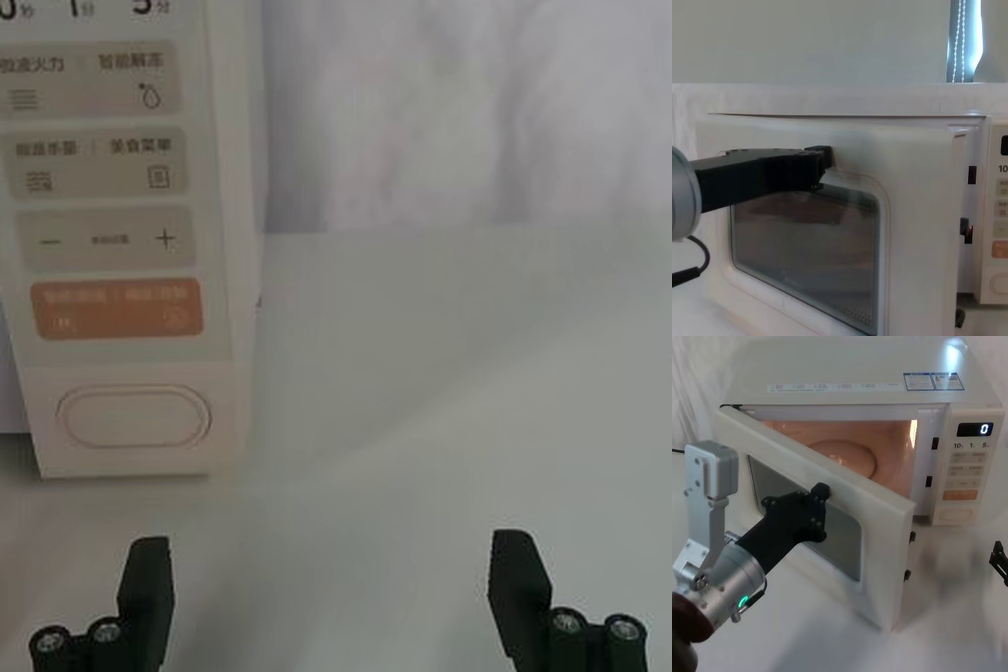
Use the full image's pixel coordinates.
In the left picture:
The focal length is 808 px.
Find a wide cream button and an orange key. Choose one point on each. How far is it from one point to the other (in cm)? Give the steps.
Wide cream button: at (133, 421), depth: about 30.1 cm
Orange key: at (115, 307), depth: about 27.8 cm
Offset across the image: about 4.3 cm
Depth offset = 30.1 - 27.8 = 2.3 cm
Distance = sqrt(offset across the image^2 + depth offset^2) = sqrt(4.3^2 + 2.3^2) = 4.9 cm
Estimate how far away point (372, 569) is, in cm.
28.6
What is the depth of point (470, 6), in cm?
57.0
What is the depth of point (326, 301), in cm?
46.7
